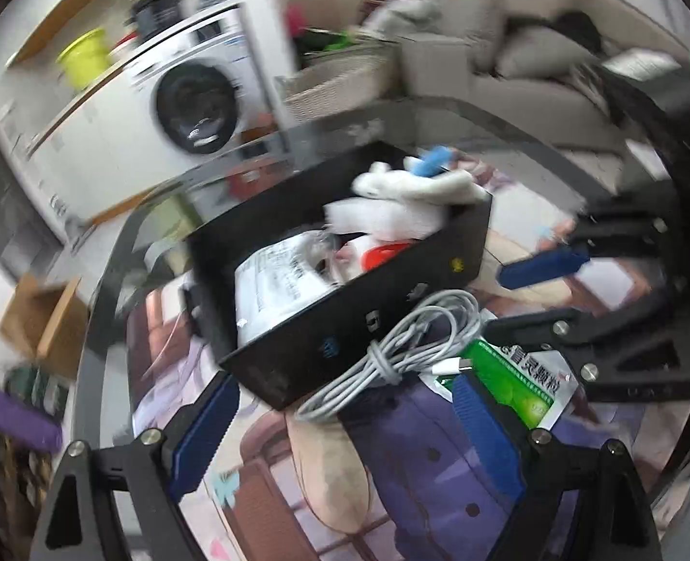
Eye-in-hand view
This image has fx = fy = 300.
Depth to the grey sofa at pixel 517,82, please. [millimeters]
Estimated at 868 millimeters.
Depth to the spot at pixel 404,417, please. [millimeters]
Estimated at 155 millimeters.
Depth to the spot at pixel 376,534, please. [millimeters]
Estimated at 114 millimeters.
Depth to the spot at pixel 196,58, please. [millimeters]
Estimated at 853 millimeters.
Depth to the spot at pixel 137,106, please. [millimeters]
Estimated at 1039 millimeters.
